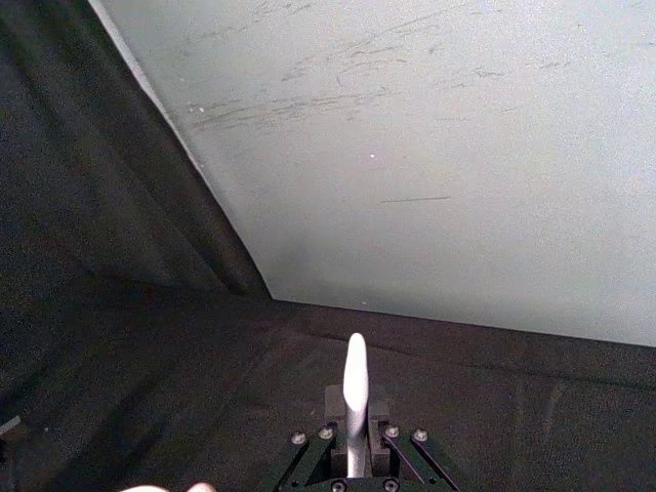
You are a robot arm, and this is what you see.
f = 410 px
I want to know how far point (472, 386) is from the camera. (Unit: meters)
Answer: Its depth is about 0.340 m.
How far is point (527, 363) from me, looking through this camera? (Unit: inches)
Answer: Approximately 13.2 in.
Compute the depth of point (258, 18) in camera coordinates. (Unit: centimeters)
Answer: Roughly 60.7 cm.
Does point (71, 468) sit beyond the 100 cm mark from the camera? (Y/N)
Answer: N
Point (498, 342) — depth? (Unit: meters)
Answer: About 0.357 m from the camera.
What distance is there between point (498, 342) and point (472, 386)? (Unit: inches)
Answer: 1.9 in or so.
